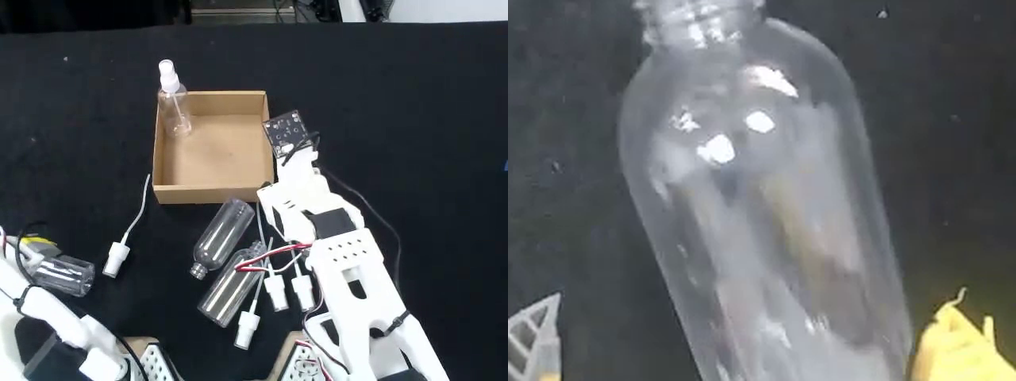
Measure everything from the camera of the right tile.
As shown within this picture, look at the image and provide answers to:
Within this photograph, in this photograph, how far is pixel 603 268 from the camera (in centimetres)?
16.2

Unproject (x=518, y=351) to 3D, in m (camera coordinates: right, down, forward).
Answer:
(-0.037, 0.025, 0.109)

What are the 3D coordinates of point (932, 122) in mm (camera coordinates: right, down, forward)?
(35, -14, 162)

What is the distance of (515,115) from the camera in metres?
0.15

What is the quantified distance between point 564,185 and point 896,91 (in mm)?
72

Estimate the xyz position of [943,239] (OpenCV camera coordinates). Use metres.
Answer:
(0.040, 0.011, 0.172)

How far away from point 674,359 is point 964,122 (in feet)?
0.27

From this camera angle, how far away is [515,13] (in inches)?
5.53

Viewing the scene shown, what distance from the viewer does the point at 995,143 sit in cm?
16.5

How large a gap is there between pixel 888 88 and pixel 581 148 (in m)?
0.06

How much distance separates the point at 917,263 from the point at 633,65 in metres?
0.08

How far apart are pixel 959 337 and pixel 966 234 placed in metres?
0.05

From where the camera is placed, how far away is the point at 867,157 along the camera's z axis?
0.16 meters

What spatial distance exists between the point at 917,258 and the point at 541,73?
3.63 inches

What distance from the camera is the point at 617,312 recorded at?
16.6cm

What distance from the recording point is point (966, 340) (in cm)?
12.5

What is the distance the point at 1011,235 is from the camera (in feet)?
0.57

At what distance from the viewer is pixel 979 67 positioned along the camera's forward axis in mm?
159
